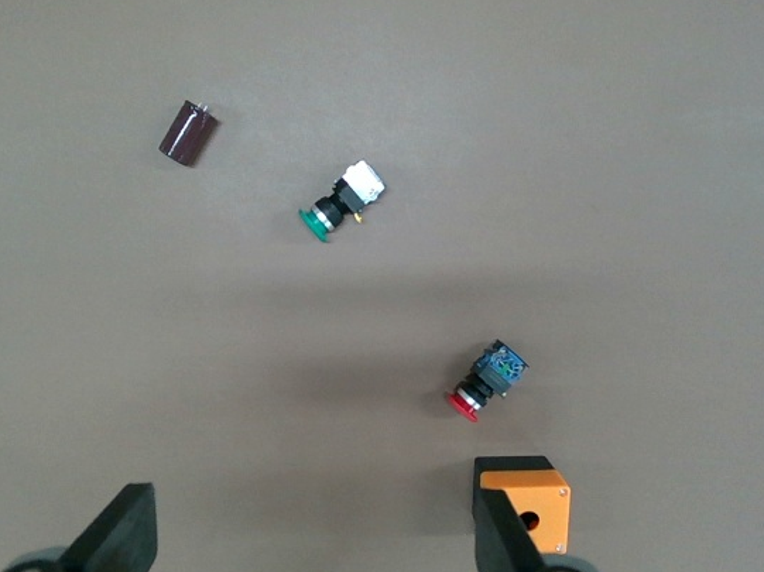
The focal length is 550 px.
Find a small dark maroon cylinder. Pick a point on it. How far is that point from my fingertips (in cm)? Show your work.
Where the fingertips would meet: pixel (320, 499), depth ≈ 16.4 cm
Small dark maroon cylinder: pixel (188, 134), depth ≈ 48.2 cm
Forward = object depth − fingertip depth = 48.2 − 16.4 = 31.8 cm
Right of the fingertips ≈ -13.8 cm
Down from the fingertips ≈ -20.6 cm
Total distance = √(forward² + right² + down²) = √(31.8² + (-13.8)² + (-20.6)²) = 40.3 cm
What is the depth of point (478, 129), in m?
0.506
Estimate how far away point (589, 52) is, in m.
0.494
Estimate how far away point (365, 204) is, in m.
0.491
